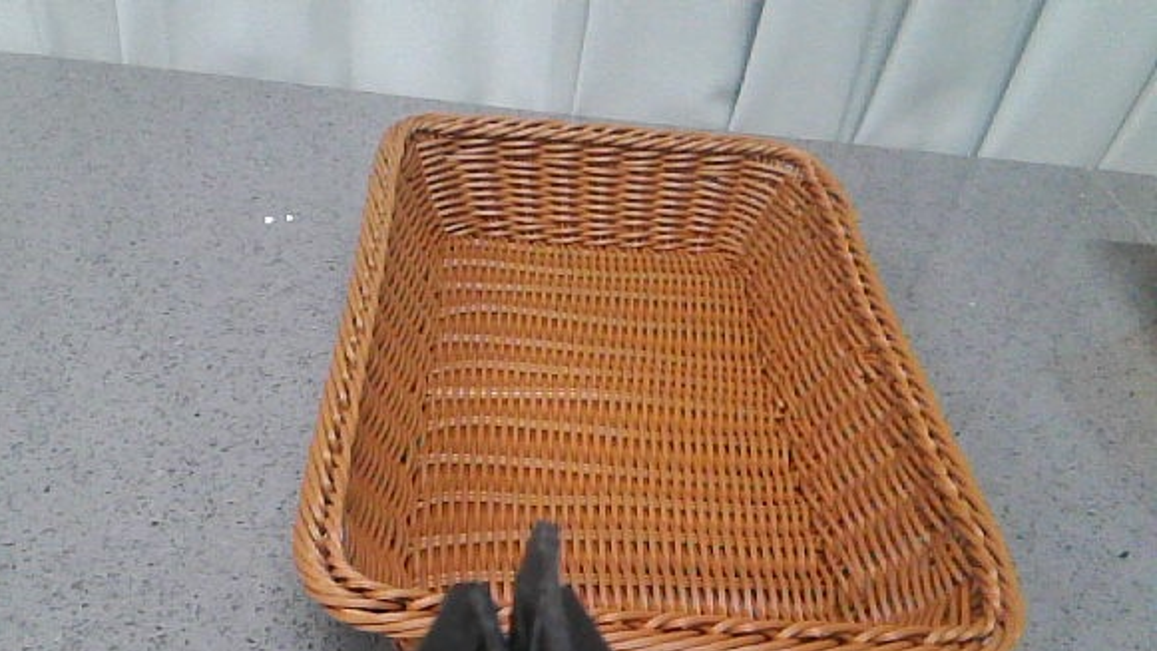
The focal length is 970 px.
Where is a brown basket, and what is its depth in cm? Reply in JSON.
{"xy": [624, 333], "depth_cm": 49.7}
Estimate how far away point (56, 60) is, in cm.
67.1
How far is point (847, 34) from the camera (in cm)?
66.1
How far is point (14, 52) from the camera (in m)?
0.673
